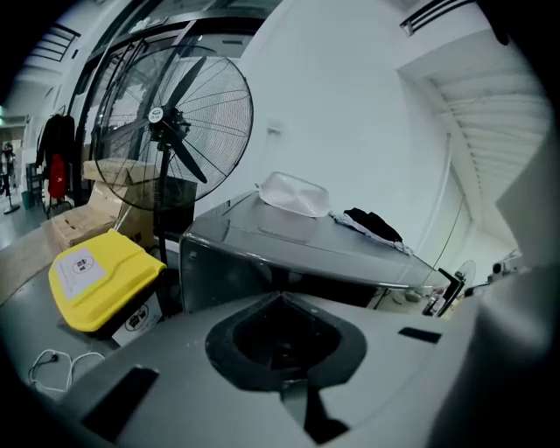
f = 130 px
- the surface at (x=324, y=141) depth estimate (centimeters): 74
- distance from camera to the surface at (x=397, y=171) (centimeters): 84
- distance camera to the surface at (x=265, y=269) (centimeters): 11
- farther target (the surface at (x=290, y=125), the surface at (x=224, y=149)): surface at (x=290, y=125)
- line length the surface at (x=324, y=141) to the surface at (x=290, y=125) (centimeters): 24
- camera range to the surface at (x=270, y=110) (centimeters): 65
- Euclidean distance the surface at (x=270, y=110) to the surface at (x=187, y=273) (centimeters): 91
